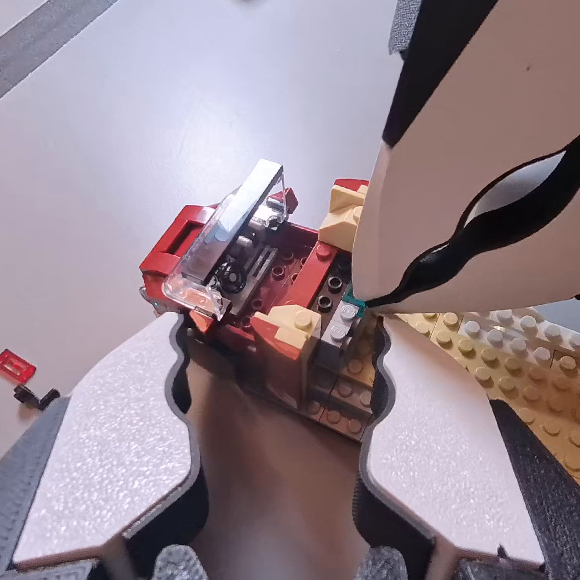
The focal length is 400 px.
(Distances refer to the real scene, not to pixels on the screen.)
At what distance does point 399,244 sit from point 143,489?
8.1 centimetres

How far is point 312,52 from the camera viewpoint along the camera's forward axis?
0.275 meters

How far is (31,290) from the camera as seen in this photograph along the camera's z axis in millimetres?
184

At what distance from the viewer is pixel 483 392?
91mm

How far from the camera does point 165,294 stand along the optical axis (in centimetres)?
13.1

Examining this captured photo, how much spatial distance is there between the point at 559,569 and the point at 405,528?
2.2 centimetres

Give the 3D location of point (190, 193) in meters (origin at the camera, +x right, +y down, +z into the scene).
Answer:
(-0.051, -0.047, 0.214)

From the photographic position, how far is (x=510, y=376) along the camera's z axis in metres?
0.135

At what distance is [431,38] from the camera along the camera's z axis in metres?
0.076

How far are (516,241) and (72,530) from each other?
10.4cm

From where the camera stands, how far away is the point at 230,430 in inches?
5.78

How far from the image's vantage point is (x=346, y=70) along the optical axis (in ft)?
0.863

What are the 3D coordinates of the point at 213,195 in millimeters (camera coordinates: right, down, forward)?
(-39, -46, 213)

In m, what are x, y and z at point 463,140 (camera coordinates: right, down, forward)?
(0.034, -0.028, 0.085)

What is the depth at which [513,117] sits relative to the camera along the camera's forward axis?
0.079 metres
